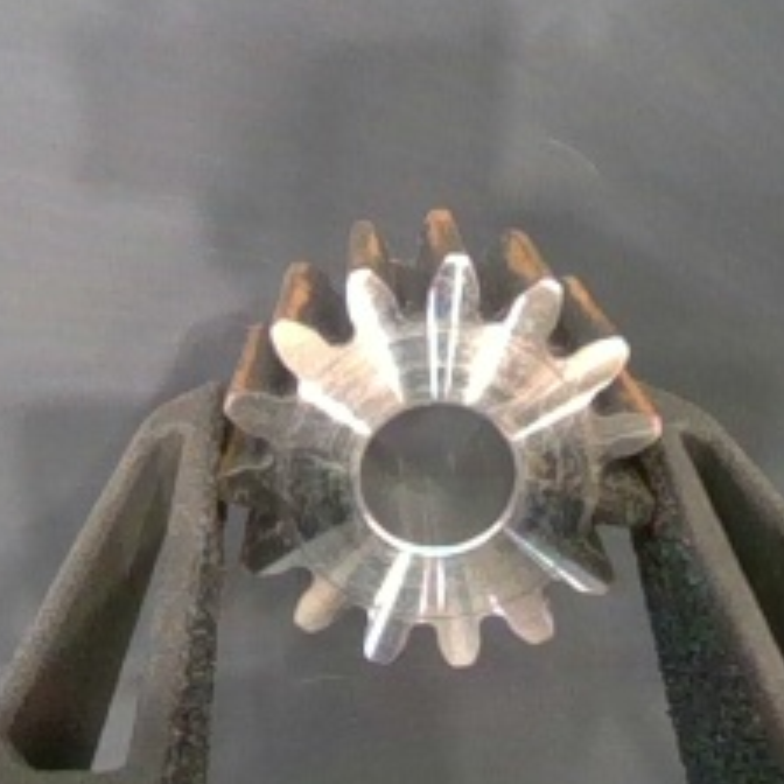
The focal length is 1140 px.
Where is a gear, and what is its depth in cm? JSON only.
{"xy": [421, 540], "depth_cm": 10.8}
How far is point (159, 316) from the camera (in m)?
0.177
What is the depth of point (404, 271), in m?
0.118
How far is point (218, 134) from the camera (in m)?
0.167
